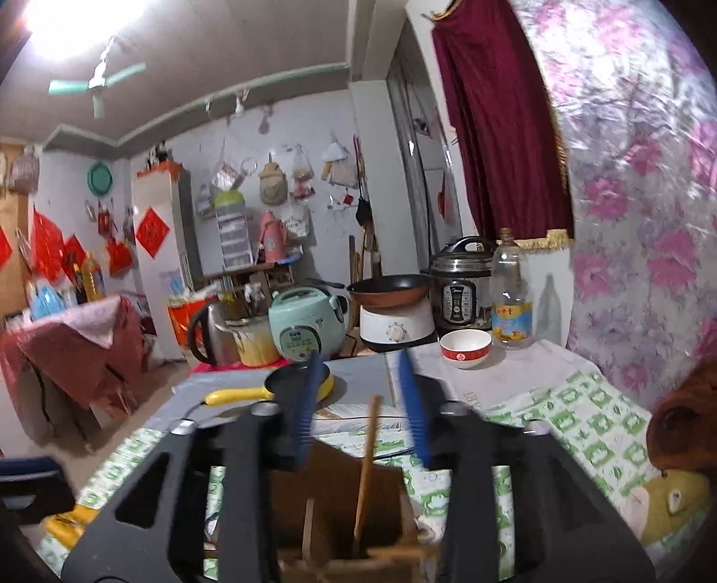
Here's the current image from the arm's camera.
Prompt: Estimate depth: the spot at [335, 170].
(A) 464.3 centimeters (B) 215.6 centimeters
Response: B

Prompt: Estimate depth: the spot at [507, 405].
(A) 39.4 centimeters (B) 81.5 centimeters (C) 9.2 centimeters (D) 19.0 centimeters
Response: A

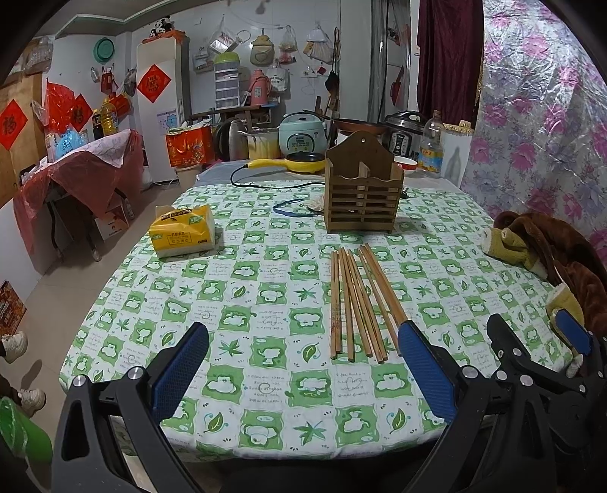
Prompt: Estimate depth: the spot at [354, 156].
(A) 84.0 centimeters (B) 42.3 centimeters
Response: B

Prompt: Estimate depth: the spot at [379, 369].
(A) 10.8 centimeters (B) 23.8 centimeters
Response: B

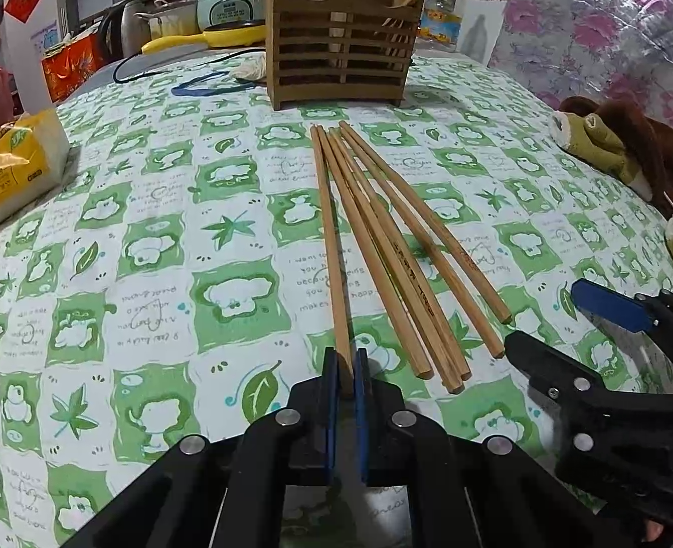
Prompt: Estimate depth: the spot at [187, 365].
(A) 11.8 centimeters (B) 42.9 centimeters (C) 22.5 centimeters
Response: A

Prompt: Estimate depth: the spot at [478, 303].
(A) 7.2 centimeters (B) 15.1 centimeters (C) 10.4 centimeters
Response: B

